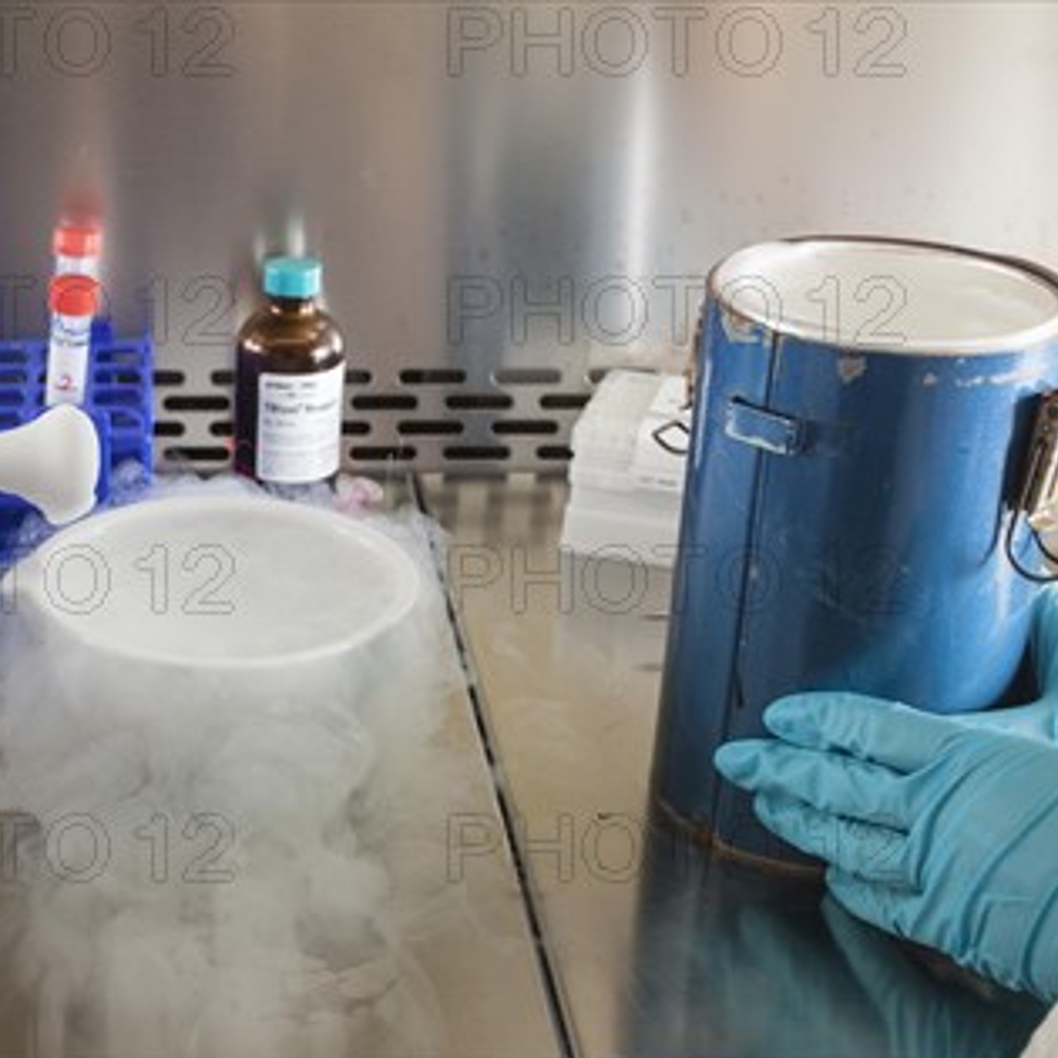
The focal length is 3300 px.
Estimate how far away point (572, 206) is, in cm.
147.3
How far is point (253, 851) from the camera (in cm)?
123.2
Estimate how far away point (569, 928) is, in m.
1.197
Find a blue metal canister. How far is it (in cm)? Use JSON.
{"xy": [854, 495], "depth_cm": 114.0}
